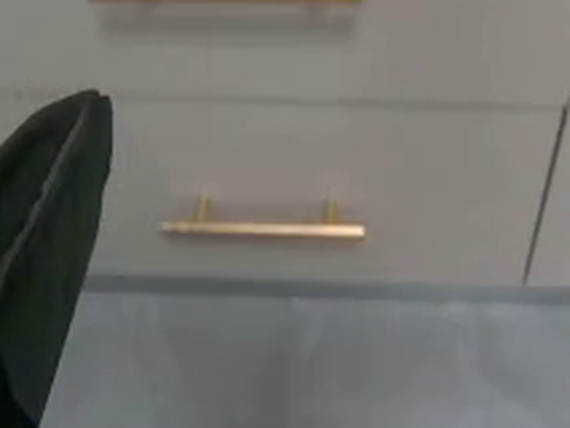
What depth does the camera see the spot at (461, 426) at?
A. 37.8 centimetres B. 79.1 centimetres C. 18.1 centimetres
B

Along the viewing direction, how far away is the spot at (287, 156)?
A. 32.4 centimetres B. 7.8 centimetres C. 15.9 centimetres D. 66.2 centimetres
D

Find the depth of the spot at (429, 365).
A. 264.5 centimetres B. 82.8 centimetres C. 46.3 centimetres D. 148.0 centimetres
B

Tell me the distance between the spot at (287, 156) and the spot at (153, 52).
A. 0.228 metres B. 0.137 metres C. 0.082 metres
B

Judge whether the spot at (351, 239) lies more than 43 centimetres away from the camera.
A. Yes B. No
A

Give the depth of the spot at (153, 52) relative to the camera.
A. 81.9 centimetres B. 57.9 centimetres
B

